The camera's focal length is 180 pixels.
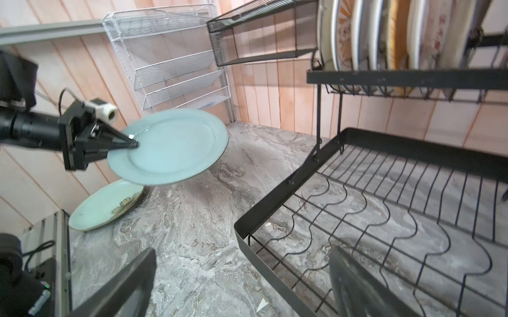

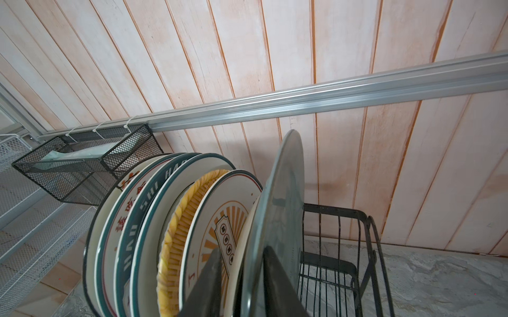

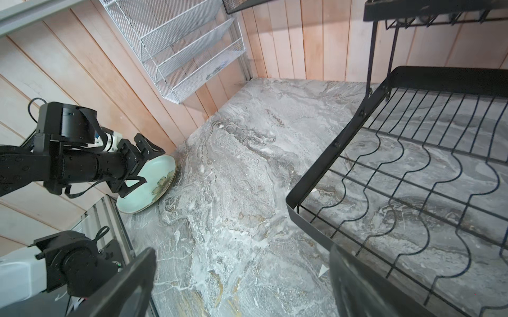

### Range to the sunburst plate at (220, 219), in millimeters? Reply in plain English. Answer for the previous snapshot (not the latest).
I'd estimate 198 mm.

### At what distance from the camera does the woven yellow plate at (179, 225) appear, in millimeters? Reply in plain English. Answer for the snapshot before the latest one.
I'd estimate 162 mm.

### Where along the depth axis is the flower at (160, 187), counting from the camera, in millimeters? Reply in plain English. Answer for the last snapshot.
Roughly 523 mm from the viewpoint.

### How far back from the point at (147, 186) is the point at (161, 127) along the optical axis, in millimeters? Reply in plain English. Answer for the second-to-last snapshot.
Just about 200 mm.

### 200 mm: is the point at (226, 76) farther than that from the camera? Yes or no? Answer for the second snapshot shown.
Yes

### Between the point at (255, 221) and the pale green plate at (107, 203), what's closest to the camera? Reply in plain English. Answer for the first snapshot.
Closer: the point at (255, 221)

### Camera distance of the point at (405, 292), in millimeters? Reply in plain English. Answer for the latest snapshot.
About 222 mm from the camera.

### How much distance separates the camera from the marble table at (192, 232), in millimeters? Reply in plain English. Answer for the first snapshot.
It's roughly 389 mm from the lens.

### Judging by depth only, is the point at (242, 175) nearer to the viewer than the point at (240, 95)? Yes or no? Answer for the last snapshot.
Yes

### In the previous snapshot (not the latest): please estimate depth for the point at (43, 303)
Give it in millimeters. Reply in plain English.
552 mm or so.

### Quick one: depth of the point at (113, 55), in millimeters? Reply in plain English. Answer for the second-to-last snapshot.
Estimated at 351 mm.

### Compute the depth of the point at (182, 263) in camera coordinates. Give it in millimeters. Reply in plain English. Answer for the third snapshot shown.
It's 353 mm away.

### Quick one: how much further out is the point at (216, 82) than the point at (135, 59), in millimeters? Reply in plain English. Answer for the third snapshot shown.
It's 216 mm deeper.

